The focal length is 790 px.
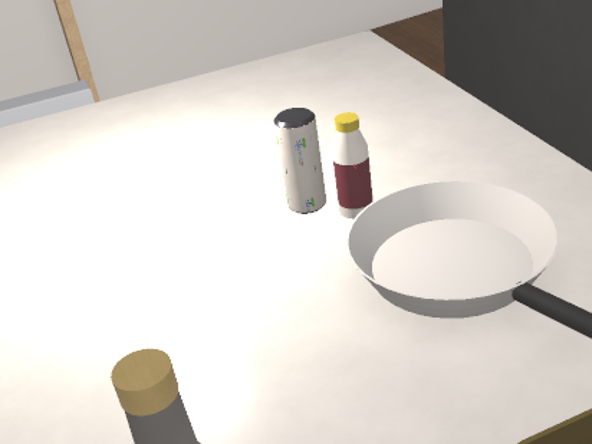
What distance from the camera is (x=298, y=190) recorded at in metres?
1.04

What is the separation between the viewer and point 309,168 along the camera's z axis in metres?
1.02

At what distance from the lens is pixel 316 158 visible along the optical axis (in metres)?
1.03

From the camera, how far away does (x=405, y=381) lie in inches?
30.59

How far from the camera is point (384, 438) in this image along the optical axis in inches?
28.34
